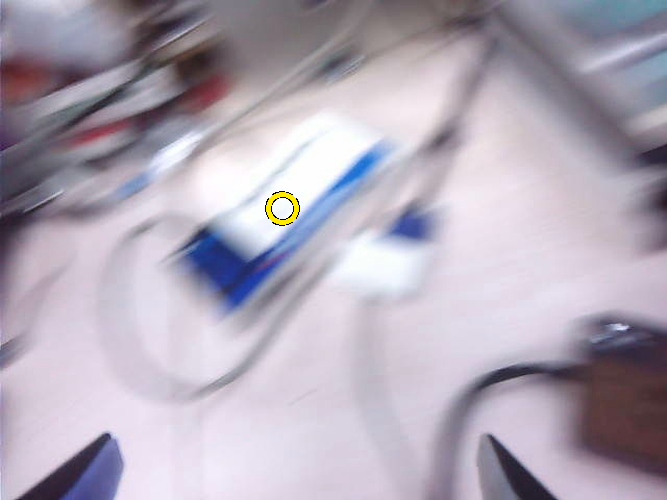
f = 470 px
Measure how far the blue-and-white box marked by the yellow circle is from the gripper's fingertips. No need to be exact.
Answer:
Around 12 in
